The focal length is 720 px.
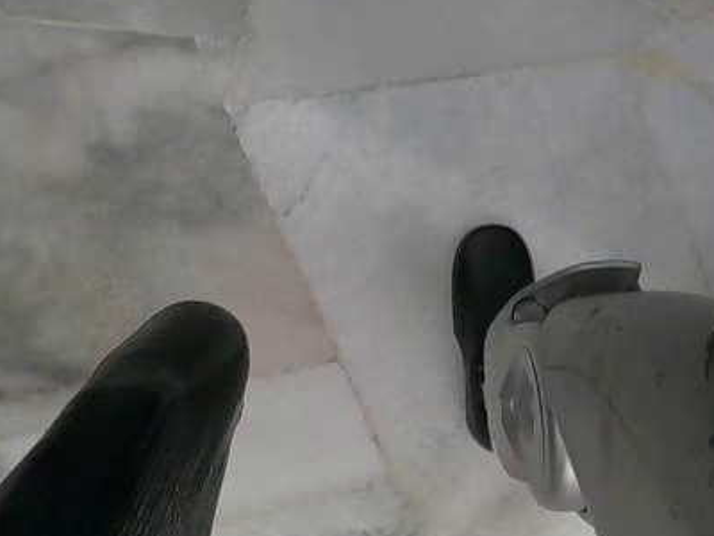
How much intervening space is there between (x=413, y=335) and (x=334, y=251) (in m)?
0.09

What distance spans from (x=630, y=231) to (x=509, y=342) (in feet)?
1.00

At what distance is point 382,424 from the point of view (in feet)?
1.94

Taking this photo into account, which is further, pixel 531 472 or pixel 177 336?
pixel 531 472

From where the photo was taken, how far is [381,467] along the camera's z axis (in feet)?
1.95

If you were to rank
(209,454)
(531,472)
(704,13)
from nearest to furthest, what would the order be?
(209,454) → (531,472) → (704,13)

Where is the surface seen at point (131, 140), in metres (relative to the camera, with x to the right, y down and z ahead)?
(-0.174, -0.098, 0.585)

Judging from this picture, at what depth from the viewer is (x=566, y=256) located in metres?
0.57

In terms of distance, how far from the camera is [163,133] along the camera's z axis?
583mm

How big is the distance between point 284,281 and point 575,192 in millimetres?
244

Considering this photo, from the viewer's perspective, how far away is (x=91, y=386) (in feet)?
0.25

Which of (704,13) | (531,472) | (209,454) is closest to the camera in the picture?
(209,454)

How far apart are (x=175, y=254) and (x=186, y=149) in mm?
83

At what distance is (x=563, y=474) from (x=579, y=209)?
32.8cm

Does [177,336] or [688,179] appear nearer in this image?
[177,336]

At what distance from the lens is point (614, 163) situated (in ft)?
1.85

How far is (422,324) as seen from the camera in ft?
1.92

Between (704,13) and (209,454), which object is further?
(704,13)

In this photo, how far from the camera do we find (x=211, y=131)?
0.58m

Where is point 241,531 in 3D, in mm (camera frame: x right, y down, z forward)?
(-96, 222, 604)

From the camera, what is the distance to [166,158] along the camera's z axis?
1.918 feet

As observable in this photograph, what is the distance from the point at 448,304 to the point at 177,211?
0.23m

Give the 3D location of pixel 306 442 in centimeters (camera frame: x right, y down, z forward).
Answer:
(-4.1, 14.5, 59.5)
